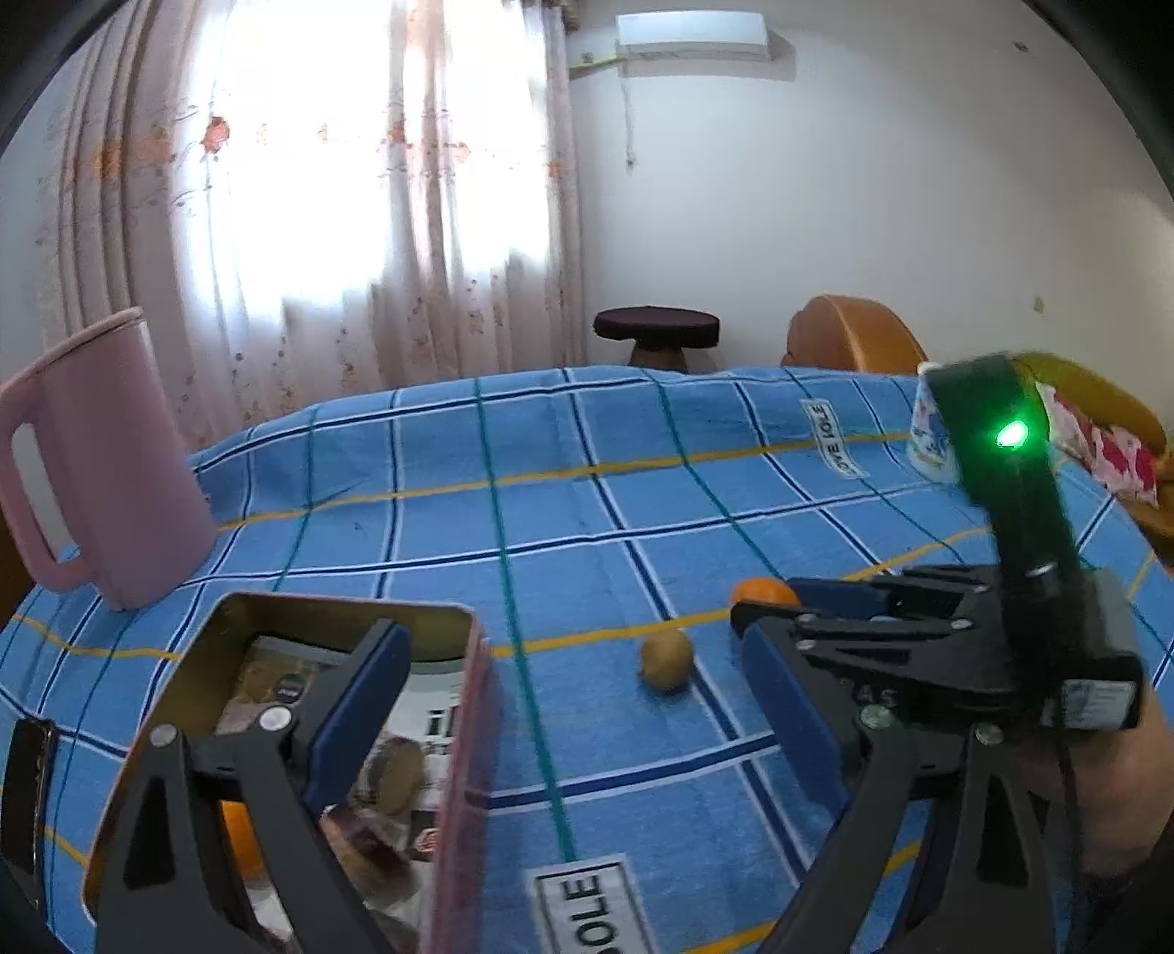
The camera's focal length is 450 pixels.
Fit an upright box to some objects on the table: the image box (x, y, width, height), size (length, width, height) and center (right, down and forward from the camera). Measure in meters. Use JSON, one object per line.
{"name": "small brown round fruit", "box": [640, 629, 53, 64], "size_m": [0.021, 0.021, 0.021], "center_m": [0.036, 0.083, 0.187]}

